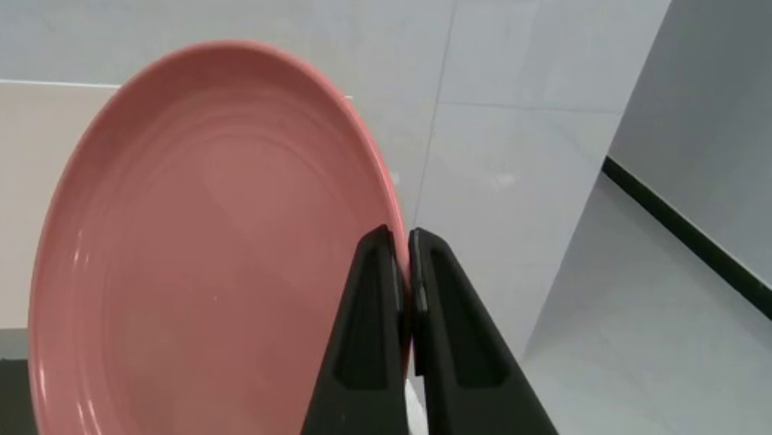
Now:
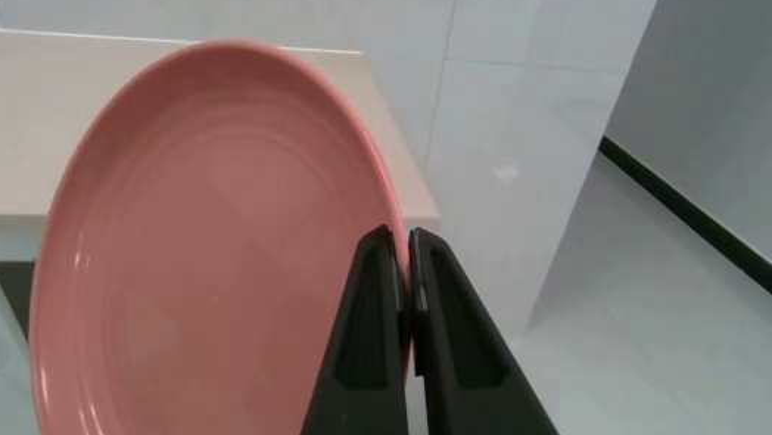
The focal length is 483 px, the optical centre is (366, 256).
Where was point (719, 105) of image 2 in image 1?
[719, 125]
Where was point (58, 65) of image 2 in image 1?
[35, 122]
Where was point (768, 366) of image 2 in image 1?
[766, 397]
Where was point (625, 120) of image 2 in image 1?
[624, 135]
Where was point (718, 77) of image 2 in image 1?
[717, 97]
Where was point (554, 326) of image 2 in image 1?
[550, 356]
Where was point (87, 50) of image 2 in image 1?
[67, 101]
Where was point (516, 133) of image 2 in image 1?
[511, 168]
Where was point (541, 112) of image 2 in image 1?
[537, 148]
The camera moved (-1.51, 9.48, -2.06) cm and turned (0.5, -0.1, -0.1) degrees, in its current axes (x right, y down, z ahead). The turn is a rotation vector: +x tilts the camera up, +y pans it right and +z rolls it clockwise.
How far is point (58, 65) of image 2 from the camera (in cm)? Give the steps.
Match in image 1: (35, 122)
Lens distortion: small
Corrected for the turn = (35, 122) rotated by (-0.5, 0.1, 0.1) degrees = (37, 126)
Shift in y = 126 - 65 = 61 px
Pixels from centre = 126 - 256 = -130 px
Depth = (focal length * move down - pixels from centre * move ahead) / shift = (483 * 9.48 - (-130) * (-2.06)) / 61 = (4578.84 - 267.8) / 61 = 4311.04 / 61 = 70.7 cm
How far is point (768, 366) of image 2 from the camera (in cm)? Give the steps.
Match in image 1: (766, 397)
Lens distortion: too large to triangulate
Estimated depth: about 132.4 cm
